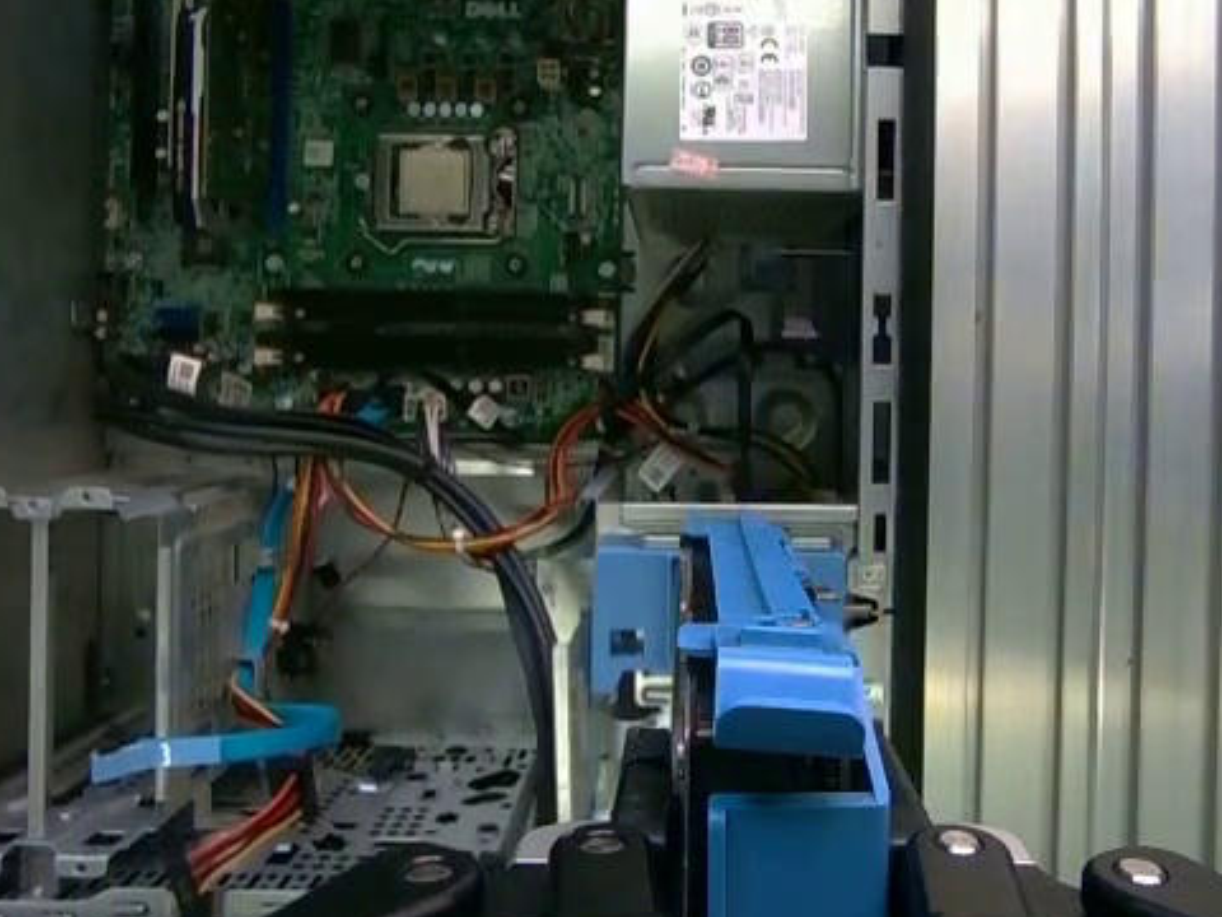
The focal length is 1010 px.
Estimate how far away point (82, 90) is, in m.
0.453
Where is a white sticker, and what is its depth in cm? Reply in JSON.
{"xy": [742, 16], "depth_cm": 33.5}
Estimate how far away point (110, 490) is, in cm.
34.0
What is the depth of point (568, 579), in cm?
43.0
